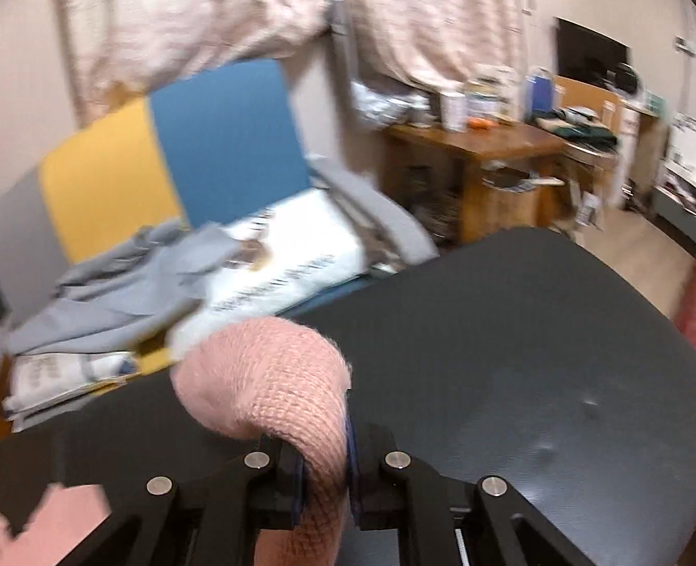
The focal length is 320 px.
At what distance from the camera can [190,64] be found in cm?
67.5

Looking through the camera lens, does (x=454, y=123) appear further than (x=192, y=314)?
Yes

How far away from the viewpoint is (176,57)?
63.6cm

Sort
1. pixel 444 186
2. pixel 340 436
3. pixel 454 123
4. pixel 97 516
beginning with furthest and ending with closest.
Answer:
pixel 444 186, pixel 454 123, pixel 97 516, pixel 340 436

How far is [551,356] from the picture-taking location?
11.34 inches

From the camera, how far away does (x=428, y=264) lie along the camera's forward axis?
42.7 cm

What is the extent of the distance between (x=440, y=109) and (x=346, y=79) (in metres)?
0.323

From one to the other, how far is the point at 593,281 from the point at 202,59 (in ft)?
3.405

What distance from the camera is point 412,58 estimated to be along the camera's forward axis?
848mm

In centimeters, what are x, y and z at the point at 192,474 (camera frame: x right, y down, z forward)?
(-14.7, 18.2, 23.9)

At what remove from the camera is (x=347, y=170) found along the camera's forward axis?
750mm

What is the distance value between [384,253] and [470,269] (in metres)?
0.197

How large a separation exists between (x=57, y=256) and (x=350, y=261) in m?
0.821

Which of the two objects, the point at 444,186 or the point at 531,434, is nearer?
the point at 531,434

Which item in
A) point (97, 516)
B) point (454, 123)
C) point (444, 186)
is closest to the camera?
point (97, 516)

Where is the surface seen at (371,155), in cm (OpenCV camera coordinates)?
(9.3, -47.8, 113.0)

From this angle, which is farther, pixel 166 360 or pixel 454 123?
pixel 454 123

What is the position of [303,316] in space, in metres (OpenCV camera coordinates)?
(-0.054, 0.040, 0.385)

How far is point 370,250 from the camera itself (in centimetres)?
65.6

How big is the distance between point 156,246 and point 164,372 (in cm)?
46.1

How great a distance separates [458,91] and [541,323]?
0.874 m

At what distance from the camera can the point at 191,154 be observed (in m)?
0.692

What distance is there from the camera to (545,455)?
0.212m
